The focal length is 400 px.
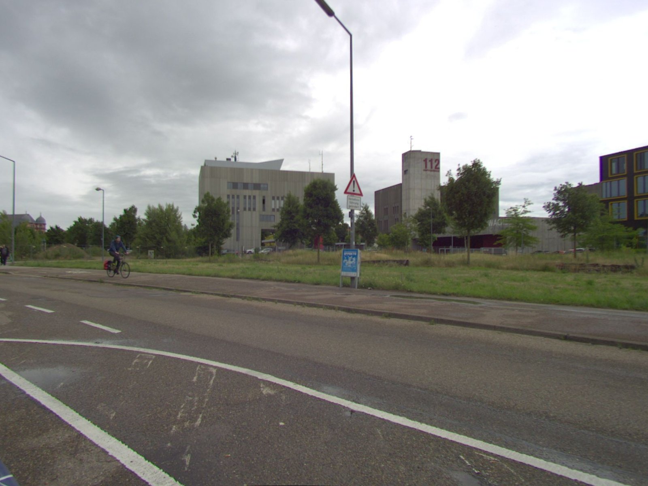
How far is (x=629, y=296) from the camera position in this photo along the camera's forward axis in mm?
9467

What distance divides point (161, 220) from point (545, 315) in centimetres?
6246

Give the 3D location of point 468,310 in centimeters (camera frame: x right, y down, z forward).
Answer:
(295, 134, 857)

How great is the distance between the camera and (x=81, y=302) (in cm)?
1054

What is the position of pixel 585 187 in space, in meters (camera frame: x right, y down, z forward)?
(21.20, -4.37, 34.75)

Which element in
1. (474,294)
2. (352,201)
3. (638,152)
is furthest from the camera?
(638,152)

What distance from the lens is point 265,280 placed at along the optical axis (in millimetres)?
16060

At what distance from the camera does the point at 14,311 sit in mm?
9084

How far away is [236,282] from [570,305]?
11372 millimetres

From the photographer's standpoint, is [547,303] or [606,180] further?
[606,180]

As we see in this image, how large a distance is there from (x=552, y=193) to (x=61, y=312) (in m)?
37.9

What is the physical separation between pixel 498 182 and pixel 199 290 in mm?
20532

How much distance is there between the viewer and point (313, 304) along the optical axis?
9.57 m

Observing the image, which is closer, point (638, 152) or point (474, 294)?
point (474, 294)

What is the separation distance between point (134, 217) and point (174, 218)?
60.2 feet

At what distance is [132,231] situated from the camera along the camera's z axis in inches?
1793

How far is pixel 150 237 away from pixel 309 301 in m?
57.0

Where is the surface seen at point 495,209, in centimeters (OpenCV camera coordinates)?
(1046, -200, 2576)

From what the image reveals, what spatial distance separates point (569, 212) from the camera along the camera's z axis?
112 feet

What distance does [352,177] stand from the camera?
13499mm

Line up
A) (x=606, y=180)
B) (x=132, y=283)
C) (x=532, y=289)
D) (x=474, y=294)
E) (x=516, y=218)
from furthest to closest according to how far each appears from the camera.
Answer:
1. (x=606, y=180)
2. (x=516, y=218)
3. (x=132, y=283)
4. (x=532, y=289)
5. (x=474, y=294)

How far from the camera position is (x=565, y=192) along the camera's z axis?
35020 millimetres
